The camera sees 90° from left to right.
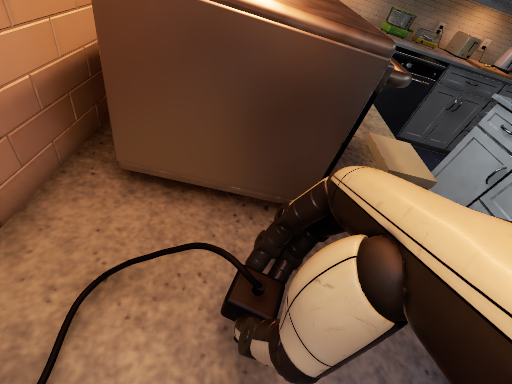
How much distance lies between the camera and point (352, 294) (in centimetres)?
9.3

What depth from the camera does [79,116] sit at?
14.08 inches

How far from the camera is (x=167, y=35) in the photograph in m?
0.229

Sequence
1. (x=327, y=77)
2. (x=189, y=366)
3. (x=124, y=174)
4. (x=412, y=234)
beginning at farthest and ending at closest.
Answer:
(x=124, y=174)
(x=327, y=77)
(x=189, y=366)
(x=412, y=234)

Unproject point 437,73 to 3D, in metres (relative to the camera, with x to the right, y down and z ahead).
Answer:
(1.689, -1.103, 2.364)

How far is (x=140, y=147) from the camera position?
0.315 metres

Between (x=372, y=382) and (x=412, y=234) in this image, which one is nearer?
(x=412, y=234)

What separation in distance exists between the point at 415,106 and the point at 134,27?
3022 millimetres

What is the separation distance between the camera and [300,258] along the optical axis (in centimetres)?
24.2

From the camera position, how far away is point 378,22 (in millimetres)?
2628

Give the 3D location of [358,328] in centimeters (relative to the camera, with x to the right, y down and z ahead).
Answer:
(3.8, 5.1, 9.4)

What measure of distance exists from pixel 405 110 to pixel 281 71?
2.916 metres

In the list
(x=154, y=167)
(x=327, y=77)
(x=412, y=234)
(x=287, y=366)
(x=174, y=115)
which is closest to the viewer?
(x=412, y=234)

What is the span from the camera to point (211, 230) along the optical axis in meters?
0.333

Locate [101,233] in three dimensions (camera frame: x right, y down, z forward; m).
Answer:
(-0.177, 0.048, 0.291)

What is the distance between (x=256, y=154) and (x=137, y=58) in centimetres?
15.7

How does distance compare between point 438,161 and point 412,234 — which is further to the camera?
point 438,161

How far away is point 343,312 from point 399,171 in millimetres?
517

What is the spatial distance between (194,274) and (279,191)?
0.155 m

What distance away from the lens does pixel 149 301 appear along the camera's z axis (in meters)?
0.254

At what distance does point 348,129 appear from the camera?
28.5 centimetres

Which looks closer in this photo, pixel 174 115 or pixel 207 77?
pixel 207 77

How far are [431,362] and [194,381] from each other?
0.259 m
